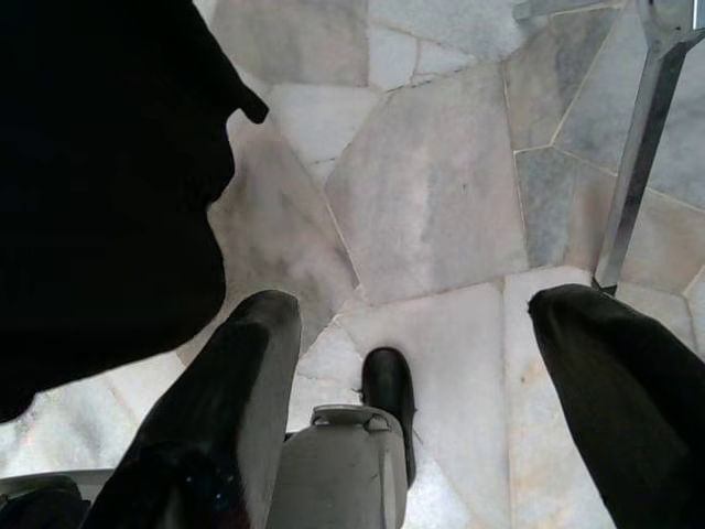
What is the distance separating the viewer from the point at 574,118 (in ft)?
2.03

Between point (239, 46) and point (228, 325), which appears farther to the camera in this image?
point (239, 46)

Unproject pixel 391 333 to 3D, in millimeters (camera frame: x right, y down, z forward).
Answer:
(56, 106, 637)

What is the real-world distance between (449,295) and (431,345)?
0.247ft

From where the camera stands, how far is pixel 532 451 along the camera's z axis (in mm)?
606

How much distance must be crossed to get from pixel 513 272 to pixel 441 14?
0.40 meters

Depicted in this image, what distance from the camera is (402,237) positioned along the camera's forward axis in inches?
25.27

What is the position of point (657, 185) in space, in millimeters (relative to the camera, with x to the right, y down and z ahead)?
(412, -100, 593)

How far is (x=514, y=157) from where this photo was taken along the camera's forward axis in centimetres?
62.9

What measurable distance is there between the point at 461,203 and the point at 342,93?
0.805 ft

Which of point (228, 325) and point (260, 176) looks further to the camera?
point (260, 176)

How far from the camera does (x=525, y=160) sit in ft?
2.05

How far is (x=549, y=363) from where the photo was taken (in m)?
0.10

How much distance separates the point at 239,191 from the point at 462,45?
15.65 inches

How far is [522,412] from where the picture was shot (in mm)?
609

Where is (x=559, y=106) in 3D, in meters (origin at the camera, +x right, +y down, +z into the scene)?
(0.293, -0.218, 0.624)

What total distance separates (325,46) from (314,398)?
0.53 meters

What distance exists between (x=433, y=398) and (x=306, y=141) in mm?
421

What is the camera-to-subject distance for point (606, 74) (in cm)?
61.6

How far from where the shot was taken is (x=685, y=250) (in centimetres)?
58.3

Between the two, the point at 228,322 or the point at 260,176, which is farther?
the point at 260,176
